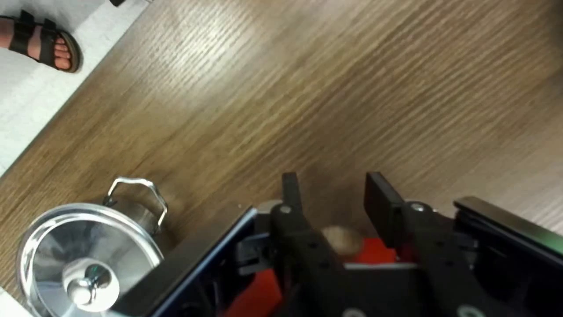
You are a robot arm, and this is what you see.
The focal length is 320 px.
Operator: The surface at 472,78 or the surface at 134,162: which one is nearer the camera?
Robot: surface at 472,78
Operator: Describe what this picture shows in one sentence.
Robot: A dark gripper reaches over a brown wood-grain surface with a shiny metal lidded pot at the lower left, a red object partly hidden behind the gripper, and a sandaled foot on the floor at the upper left.
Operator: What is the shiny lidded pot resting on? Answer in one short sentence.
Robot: The pot is on the brown wood-grain surface.
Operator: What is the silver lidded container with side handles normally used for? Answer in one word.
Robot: Cooking
Operator: Give me the range from the camera to the point near 343,240. Report lengths in cm.
Robot: 21.2
